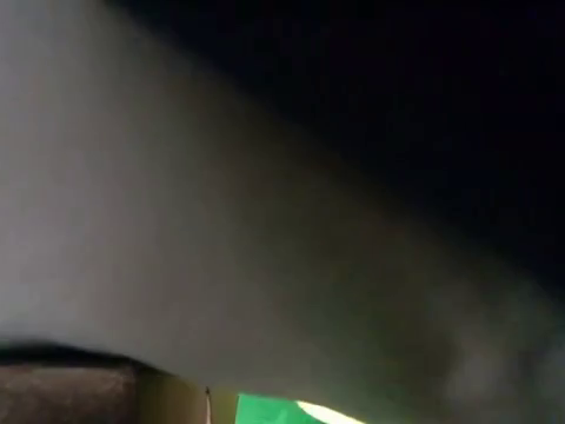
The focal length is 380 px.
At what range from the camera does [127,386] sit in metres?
0.04

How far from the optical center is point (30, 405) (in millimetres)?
35

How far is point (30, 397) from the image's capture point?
0.114 feet

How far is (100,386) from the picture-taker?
0.03 meters
